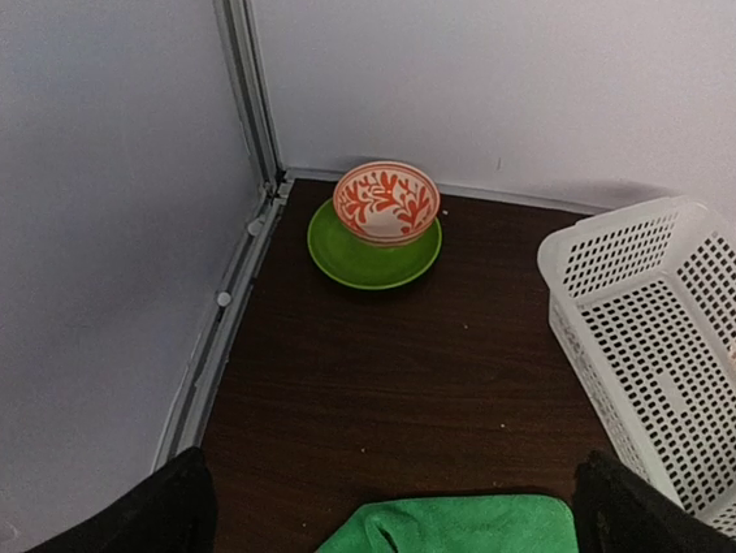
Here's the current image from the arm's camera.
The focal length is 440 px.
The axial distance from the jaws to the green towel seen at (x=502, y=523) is 12.8 cm.
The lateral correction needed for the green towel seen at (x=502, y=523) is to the right.
